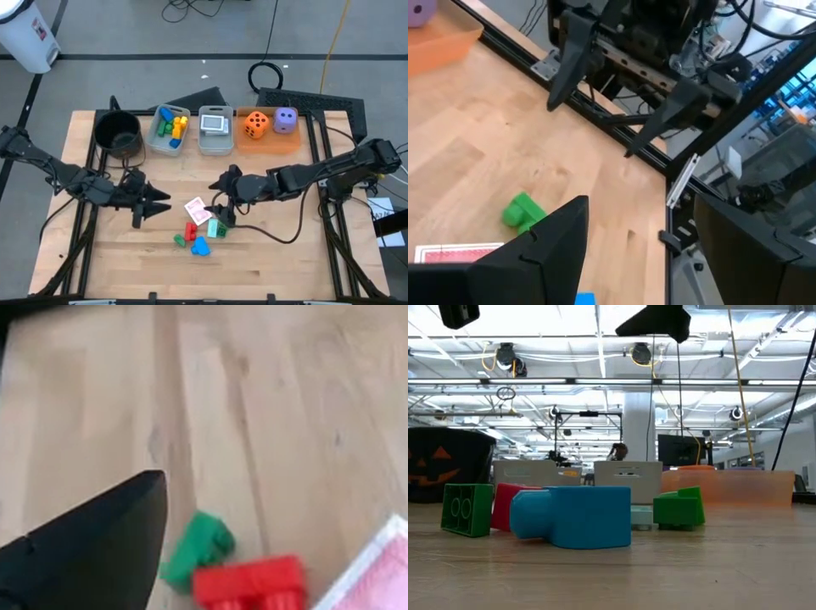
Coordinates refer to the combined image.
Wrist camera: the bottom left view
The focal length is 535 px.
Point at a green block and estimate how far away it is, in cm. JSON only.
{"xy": [197, 549], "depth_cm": 32.3}
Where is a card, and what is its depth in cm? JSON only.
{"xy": [396, 606], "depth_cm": 29.2}
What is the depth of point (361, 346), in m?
0.432
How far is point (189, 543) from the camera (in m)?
0.326
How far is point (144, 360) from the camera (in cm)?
48.1
